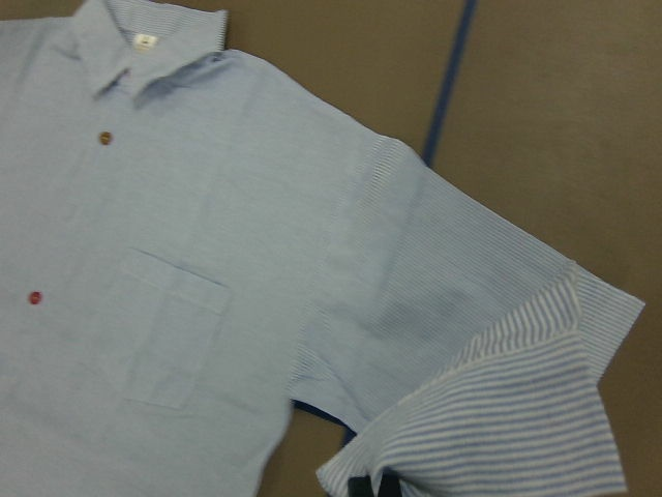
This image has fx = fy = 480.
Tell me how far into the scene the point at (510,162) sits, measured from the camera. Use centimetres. It's 36.6 centimetres away.
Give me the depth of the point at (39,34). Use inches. Around 20.7 inches.
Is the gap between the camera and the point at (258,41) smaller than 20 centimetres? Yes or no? no
